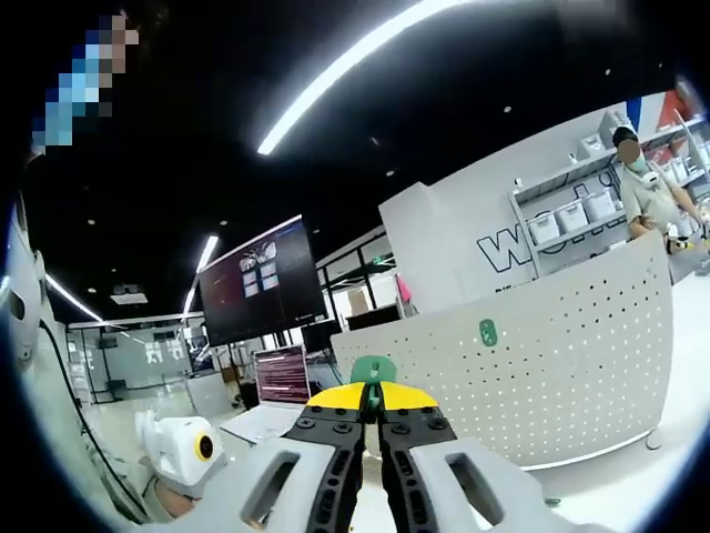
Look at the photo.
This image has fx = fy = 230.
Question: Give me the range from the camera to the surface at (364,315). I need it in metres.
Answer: Estimated at 3.764 m.

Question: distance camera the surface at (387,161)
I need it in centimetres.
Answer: Somewhere near 261.9 cm.

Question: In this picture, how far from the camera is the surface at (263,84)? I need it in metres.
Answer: I'd estimate 1.227 m.

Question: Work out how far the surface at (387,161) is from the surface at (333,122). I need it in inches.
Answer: My estimate is 36.6 in.

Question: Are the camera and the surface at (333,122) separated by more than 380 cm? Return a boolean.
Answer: false

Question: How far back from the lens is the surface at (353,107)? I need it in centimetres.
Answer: 175.6 cm or so.

